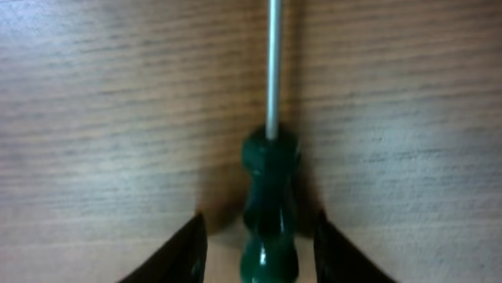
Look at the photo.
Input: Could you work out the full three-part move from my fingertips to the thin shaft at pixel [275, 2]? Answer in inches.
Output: 0.1 in to the right; 2.8 in up; 0.2 in back
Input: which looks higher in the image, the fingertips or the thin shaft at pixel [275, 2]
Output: the thin shaft at pixel [275, 2]
